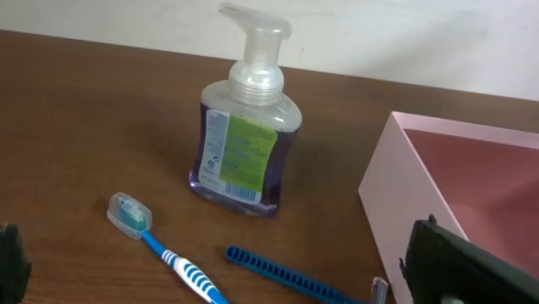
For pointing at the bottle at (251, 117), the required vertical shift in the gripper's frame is down.
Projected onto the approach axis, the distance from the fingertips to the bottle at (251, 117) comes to 18.6 centimetres.
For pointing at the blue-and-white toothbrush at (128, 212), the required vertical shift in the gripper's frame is down.
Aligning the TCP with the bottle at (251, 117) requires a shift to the right.
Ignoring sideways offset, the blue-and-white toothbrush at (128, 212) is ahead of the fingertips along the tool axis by 16.3 centimetres.
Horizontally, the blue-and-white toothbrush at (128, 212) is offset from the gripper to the left.
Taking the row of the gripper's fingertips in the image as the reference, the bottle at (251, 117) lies above it.
